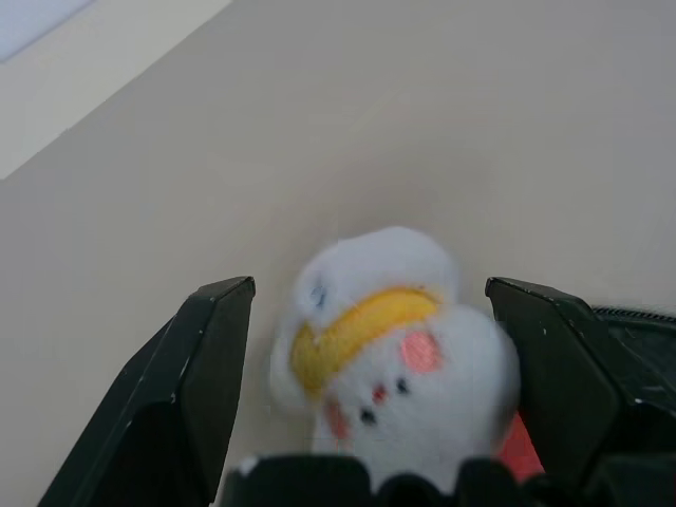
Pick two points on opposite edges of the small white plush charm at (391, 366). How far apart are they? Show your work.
Real size ≈ 4.4 cm
Edges: (313, 424), (472, 308)
Size in pixels = √((472 − 313)² + (424 − 308)²) = 197 px
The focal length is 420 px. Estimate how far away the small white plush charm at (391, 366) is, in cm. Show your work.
Depth = focal length × real size ÷ size in pixels = 420 × 4.4 ÷ 197 = 9.4 cm
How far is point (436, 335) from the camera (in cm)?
8.4
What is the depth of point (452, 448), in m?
0.077
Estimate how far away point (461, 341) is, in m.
0.083
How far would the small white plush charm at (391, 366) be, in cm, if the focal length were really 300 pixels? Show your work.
Depth = focal length × real size ÷ size in pixels = 300 × 4.4 ÷ 197 = 6.7 cm
